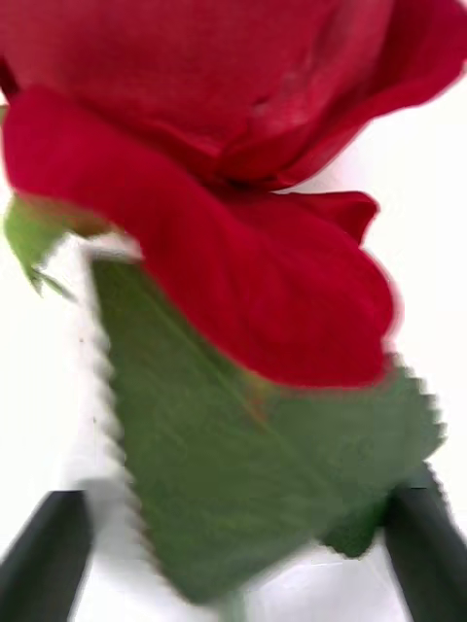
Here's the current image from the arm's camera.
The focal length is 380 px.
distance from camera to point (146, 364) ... 7 centimetres
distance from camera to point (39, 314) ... 10 centimetres
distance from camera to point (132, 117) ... 8 centimetres
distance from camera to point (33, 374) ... 10 centimetres
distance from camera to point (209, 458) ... 8 centimetres
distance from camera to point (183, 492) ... 8 centimetres
